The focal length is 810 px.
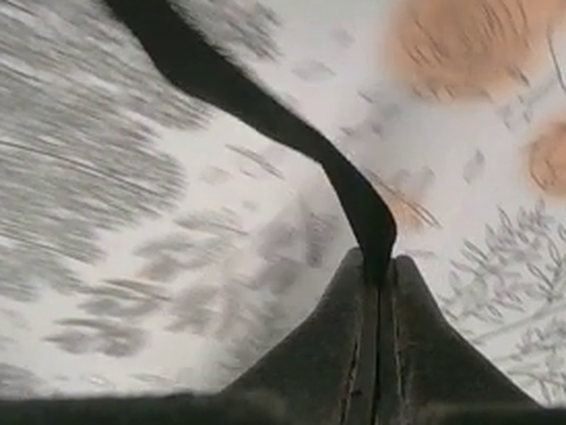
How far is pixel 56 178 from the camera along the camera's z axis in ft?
0.717

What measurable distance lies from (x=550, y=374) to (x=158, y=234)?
0.377ft

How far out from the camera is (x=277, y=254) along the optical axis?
0.715 ft

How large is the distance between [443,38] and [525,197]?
0.046m

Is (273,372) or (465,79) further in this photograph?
(465,79)

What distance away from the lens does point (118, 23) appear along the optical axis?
184mm

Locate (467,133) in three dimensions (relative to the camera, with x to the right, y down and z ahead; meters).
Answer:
(0.042, -0.018, 0.180)

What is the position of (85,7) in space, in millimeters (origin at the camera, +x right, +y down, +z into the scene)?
(-43, -45, 183)

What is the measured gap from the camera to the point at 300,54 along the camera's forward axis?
0.178 metres

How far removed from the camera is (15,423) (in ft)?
0.119

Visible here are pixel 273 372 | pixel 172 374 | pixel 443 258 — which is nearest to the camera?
pixel 273 372

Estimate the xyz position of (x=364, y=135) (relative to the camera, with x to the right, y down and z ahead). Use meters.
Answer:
(0.019, -0.018, 0.187)

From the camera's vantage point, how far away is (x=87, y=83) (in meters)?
0.196

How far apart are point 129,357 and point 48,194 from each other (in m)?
0.063

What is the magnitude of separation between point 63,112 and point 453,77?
0.095m

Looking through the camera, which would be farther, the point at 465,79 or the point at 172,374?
the point at 172,374

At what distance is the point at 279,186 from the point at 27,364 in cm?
12.0

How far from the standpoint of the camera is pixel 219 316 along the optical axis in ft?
0.781

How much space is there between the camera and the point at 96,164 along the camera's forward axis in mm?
212

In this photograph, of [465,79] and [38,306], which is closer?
[465,79]

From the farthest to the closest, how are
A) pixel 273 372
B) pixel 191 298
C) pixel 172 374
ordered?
pixel 172 374 → pixel 191 298 → pixel 273 372

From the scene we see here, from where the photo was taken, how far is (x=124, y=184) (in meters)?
0.214

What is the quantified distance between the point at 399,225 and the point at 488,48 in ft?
0.178
